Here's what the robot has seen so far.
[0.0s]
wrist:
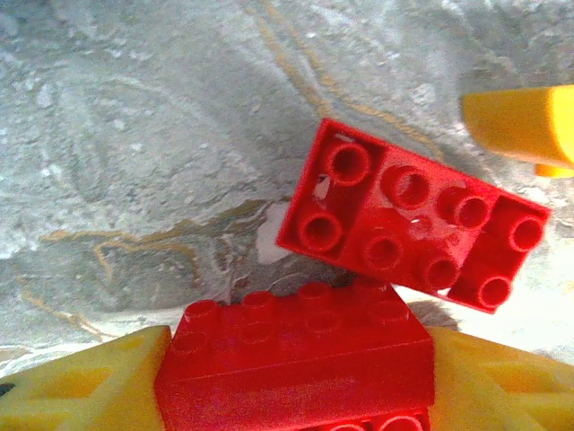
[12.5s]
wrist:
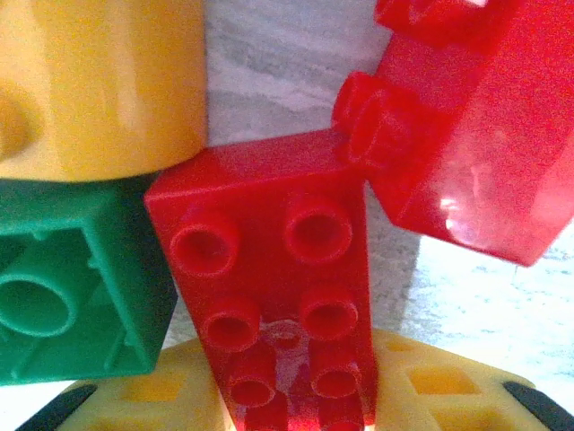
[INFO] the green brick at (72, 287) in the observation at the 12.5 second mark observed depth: 53 mm
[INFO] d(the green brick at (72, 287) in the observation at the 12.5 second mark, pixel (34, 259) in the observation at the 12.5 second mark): 7 mm
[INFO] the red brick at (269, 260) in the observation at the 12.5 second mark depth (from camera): 55 mm
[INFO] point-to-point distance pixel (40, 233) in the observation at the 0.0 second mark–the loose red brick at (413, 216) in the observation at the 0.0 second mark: 99 mm
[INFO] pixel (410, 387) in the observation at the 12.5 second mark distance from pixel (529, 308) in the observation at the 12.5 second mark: 49 mm
